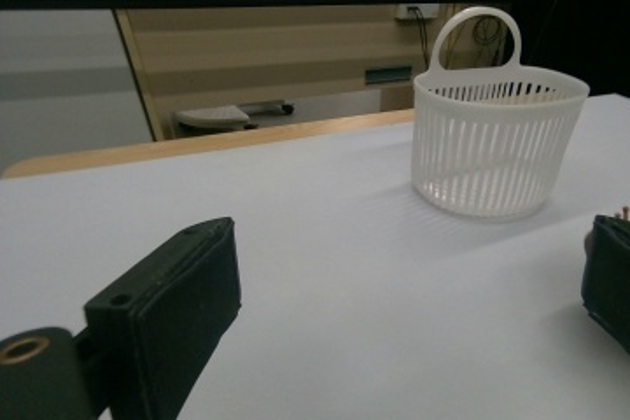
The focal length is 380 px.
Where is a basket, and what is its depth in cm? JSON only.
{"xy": [496, 114], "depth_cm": 24.6}
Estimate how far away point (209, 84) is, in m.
1.318
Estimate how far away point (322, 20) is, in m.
1.341
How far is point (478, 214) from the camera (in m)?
0.297
